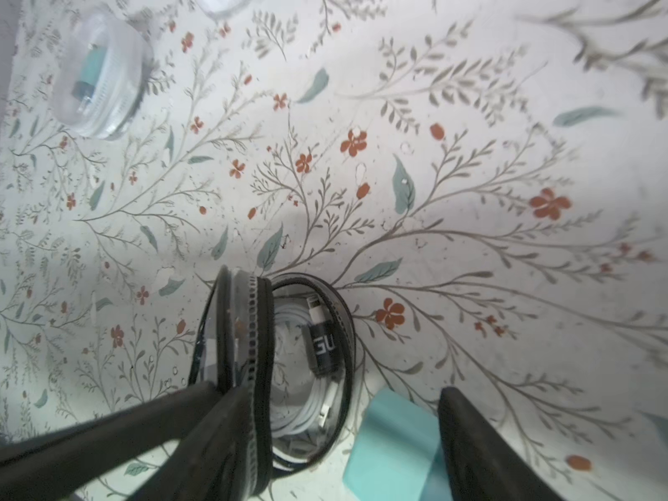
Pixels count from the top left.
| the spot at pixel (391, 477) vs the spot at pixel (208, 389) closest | the spot at pixel (208, 389) |
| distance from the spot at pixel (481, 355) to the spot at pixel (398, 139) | 11 centimeters |
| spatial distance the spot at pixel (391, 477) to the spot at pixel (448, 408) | 5 centimeters |
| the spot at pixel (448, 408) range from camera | 9 centimeters |
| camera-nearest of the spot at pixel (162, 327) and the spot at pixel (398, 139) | the spot at pixel (398, 139) |
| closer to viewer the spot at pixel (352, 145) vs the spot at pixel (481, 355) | the spot at pixel (481, 355) |
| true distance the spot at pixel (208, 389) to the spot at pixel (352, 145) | 14 centimeters |
